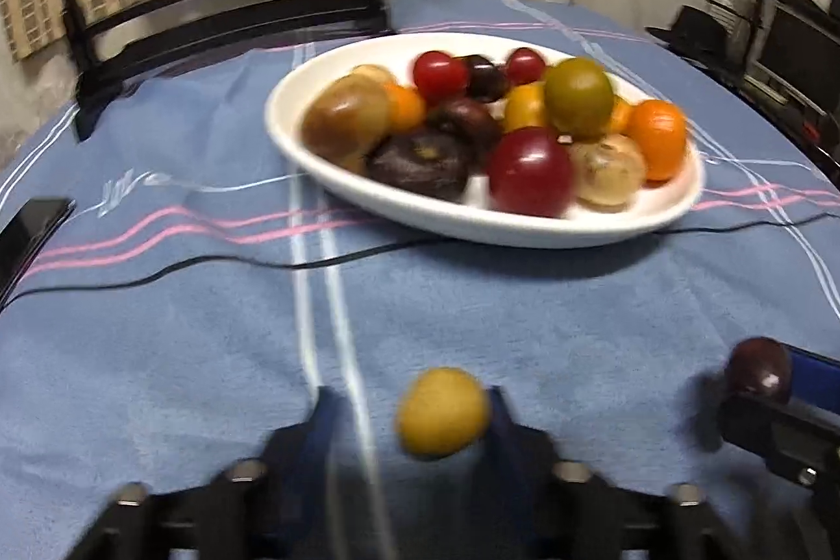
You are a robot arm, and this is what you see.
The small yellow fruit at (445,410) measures 1 inch across.
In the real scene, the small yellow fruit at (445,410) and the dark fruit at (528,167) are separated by 4 inches, point to point.
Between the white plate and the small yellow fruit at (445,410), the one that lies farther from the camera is the white plate.
